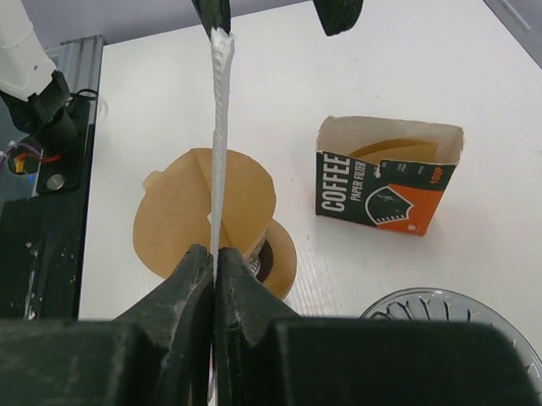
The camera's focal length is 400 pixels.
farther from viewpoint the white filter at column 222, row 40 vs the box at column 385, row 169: The box.
